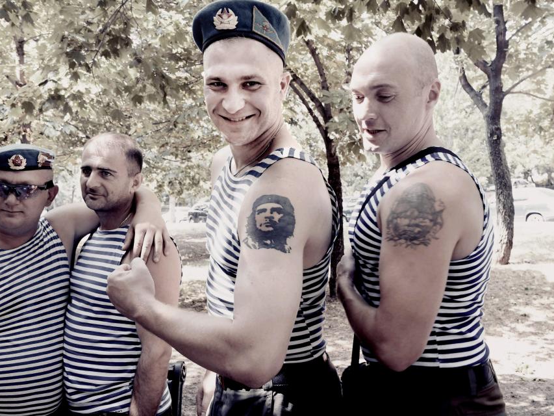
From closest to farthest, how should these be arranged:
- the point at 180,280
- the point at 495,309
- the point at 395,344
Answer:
the point at 395,344
the point at 180,280
the point at 495,309

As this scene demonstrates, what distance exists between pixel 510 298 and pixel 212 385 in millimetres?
10112

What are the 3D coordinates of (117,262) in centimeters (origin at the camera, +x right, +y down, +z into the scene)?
(-87, 30, 271)

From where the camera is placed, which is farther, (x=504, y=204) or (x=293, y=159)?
(x=504, y=204)

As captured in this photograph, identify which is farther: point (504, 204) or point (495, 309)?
point (504, 204)

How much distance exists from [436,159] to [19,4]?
17.9 ft

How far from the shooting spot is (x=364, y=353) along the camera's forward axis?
2.12 metres

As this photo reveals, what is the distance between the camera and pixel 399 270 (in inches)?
72.1

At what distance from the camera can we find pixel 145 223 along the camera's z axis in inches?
104

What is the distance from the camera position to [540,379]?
265 inches

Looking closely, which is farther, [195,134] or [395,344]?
[195,134]

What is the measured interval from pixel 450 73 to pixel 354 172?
56.0ft

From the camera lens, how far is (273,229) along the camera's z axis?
1.60 metres

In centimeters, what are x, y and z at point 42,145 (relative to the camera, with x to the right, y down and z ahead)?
(-451, -120, 955)

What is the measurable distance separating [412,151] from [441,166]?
0.25m

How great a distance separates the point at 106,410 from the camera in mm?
2563

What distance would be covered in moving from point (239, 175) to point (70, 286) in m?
1.38

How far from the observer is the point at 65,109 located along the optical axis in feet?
19.5

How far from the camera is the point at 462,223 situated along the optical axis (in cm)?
185

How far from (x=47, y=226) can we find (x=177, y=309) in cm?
171

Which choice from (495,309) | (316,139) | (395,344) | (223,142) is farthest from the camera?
(316,139)

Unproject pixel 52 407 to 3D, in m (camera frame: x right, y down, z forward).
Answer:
(-1.23, 1.10, 2.73)

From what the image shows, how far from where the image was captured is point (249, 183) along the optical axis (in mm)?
1879
